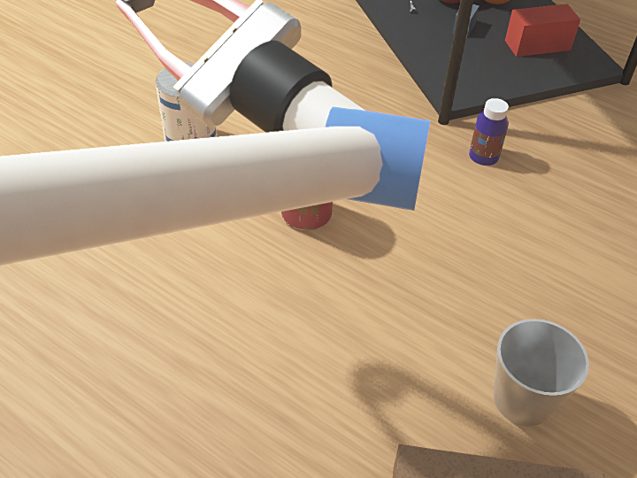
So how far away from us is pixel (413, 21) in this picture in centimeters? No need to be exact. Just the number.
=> 128
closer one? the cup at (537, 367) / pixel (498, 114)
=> cup at (537, 367)
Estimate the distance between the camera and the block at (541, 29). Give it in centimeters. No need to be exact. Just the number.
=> 119
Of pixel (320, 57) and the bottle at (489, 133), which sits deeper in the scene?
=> pixel (320, 57)
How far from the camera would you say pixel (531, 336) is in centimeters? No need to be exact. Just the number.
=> 80
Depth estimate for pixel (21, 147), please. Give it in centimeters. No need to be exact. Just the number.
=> 107
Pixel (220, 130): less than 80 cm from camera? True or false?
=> False.
